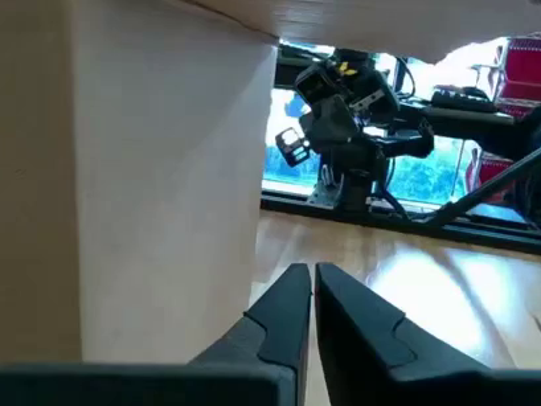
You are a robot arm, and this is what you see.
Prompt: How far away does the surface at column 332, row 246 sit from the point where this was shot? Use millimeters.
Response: 632 millimeters.

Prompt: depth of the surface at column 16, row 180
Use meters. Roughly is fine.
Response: 0.13 meters.

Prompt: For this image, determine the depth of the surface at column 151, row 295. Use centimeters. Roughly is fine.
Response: 19 centimeters.

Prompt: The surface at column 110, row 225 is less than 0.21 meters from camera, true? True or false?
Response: True.

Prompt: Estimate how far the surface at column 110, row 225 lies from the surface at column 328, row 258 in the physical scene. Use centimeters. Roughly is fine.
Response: 47 centimeters.

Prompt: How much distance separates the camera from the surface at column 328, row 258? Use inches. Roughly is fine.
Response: 23 inches.

